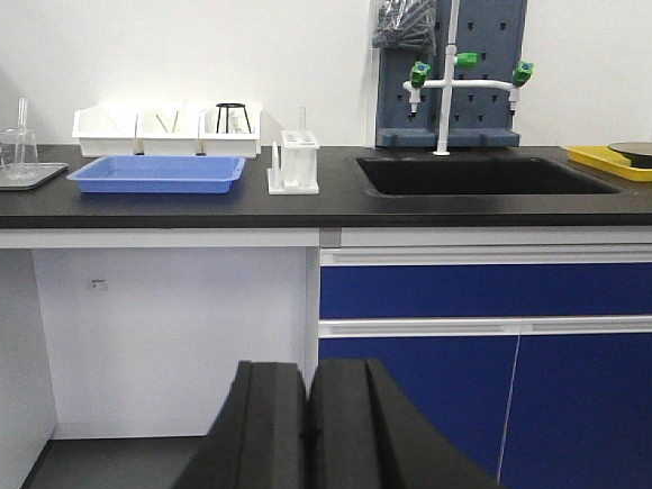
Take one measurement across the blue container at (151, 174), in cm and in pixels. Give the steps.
Real size ≈ 33.0 cm
Edges: (72, 174), (241, 174)
Size in pixels = 241 − 72 = 169 px
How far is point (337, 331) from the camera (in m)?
1.065
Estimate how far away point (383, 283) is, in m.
1.039
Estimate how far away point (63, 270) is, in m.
1.381
